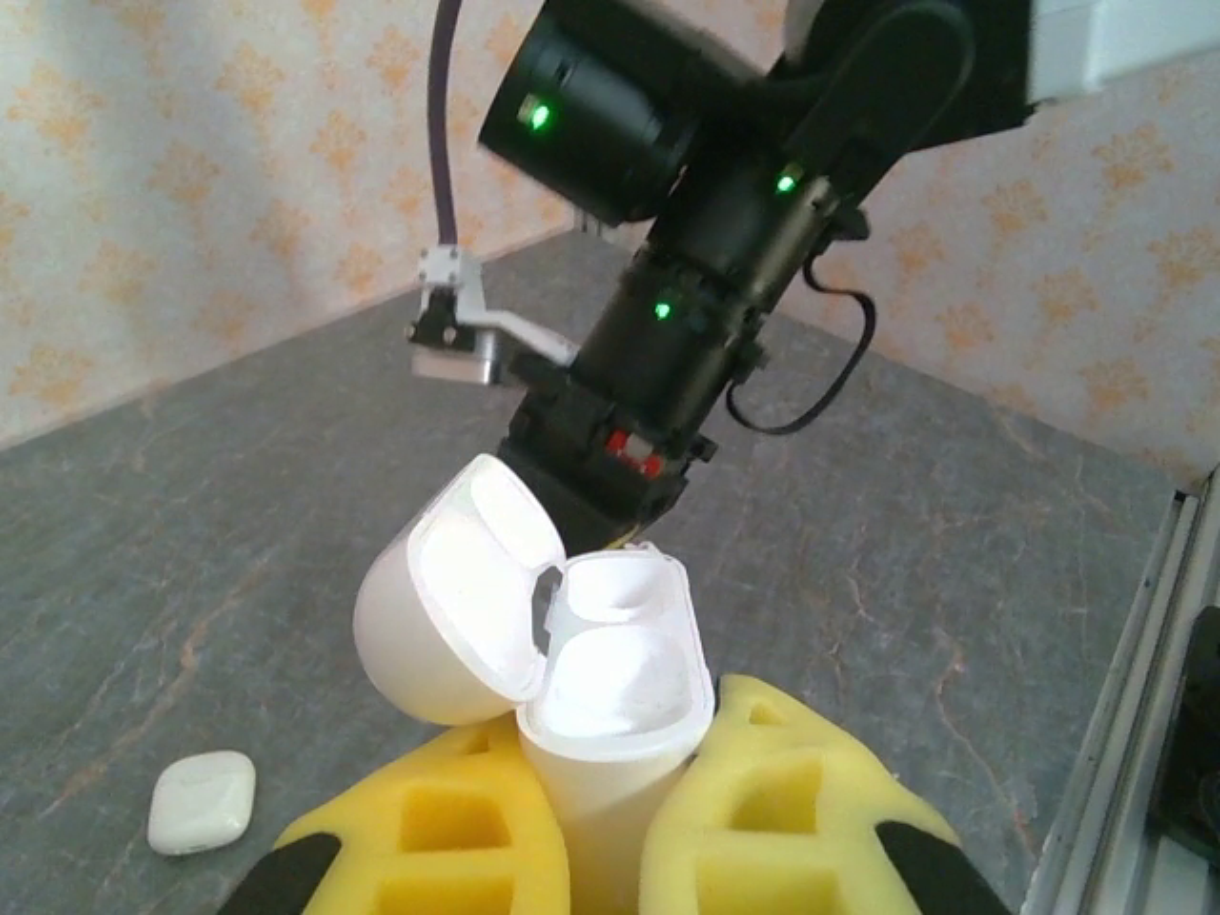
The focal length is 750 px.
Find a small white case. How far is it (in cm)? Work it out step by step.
Location: (204, 792)
Opposite edges: (151, 803), (252, 803)
Size in the image = 252 - 151 = 101 px
True size ≈ 4.5 cm
Distance = focal length × true size / size in the image = 750 × 4.5 / 101 = 33.4 cm
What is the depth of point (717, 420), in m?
0.660
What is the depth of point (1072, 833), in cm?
39.3
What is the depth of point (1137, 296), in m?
0.647
